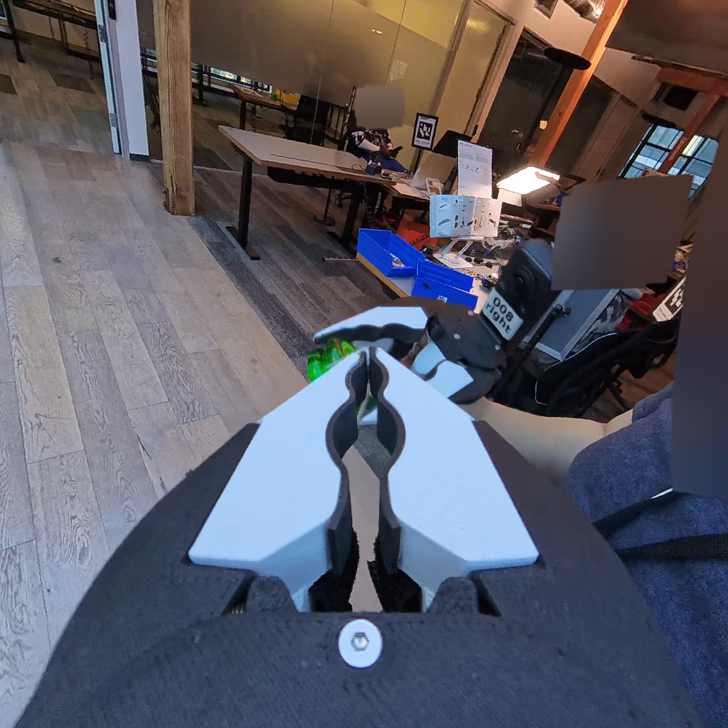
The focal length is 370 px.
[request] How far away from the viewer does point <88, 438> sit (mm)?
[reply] About 1430 millimeters from the camera.
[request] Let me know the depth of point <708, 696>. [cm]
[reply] 15.0 centimeters or so.
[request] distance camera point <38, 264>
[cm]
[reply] Close to 218.3 centimeters.
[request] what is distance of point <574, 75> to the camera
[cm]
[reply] 489.7 centimeters.
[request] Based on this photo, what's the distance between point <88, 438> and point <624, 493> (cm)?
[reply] Close to 172.4 centimeters.
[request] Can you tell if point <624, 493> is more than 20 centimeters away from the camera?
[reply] Yes
